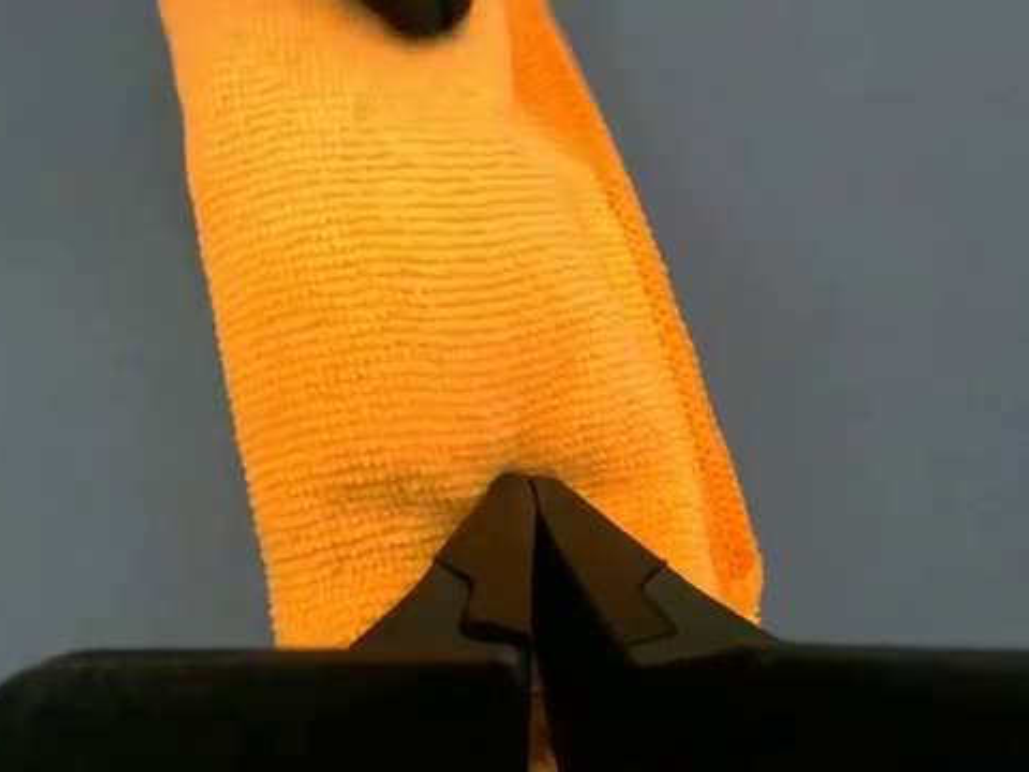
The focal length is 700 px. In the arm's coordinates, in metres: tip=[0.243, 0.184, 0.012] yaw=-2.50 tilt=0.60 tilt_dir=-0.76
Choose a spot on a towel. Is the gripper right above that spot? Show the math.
Towel: pixel (455, 344)
Spot straight below the gripper: (523, 512)
Offset right in the picture ≈ -0.009 m
Offset up in the picture ≈ 0.022 m
Picture right, in the arm's axes = (cos(yaw), sin(yaw)) = (cos(-2.50), sin(-2.50)) = (-0.801, -0.598)
Picture up, in the arm's axes = (-sin(yaw), cos(yaw)) = (0.598, -0.801)
Move = offset right × picture right + offset up × picture up = -0.009 × (-0.801, -0.598) + 0.022 × (0.598, -0.801) = (0.020, -0.012) m
Goal = tip + move = (0.243, 0.184) + (0.020, -0.012) = (0.263, 0.172) m
Length of the move = √(0.020² + (-0.012)²) = 0.023 m
Lined up (within 0.02 m)? 0.023 ≥ 0.02, so no
